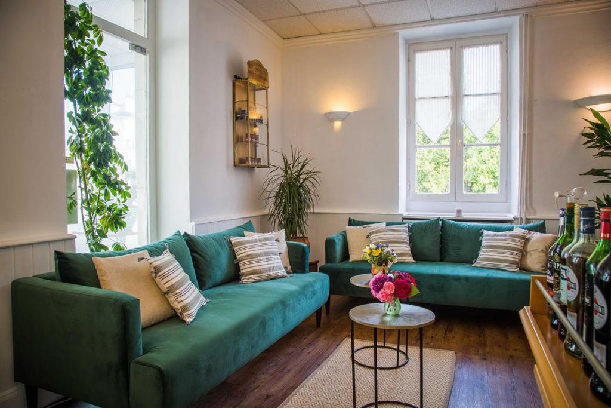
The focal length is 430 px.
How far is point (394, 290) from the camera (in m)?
2.469
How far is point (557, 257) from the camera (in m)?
1.144
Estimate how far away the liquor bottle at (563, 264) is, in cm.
95.3
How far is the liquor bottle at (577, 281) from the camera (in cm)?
86.8
